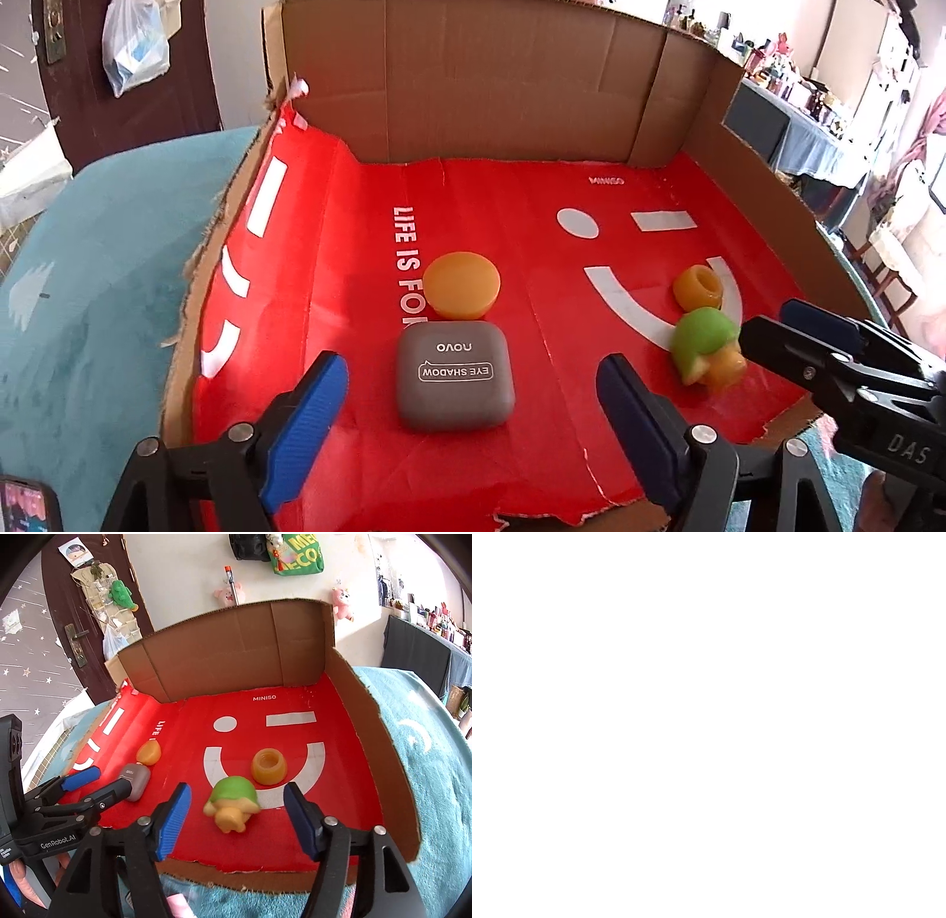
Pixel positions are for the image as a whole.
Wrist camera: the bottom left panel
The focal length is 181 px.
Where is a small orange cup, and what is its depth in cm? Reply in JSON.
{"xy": [269, 766], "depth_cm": 16.8}
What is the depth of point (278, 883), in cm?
8.5
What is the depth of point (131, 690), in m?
0.305
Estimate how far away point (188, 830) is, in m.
0.153
